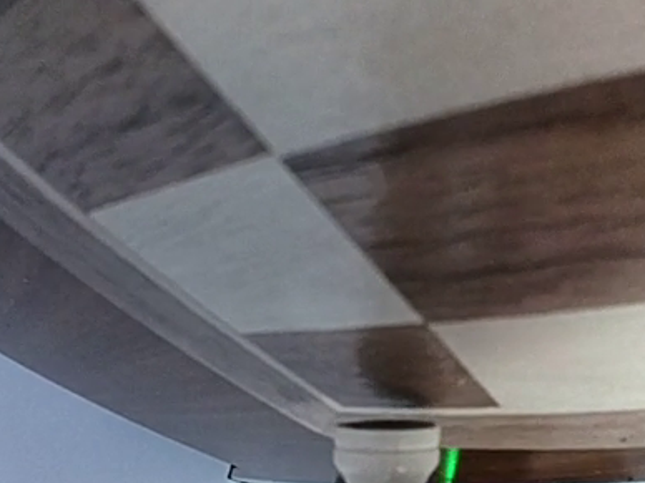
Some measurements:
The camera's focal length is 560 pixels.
**Question:** does the camera sit more than 6 centimetres from the spot at [205, 342]
Options: Yes | No
**Answer:** Yes

**Question:** Distance of the spot at [444, 429] relative to the spot at [268, 282]?
Options: 1.1 centimetres | 5.4 centimetres | 2.5 centimetres
**Answer:** 5.4 centimetres

**Question:** Of the spot at [225, 55] and the spot at [268, 282], which sits deeper in the scene?
Options: the spot at [268, 282] | the spot at [225, 55]
**Answer:** the spot at [268, 282]

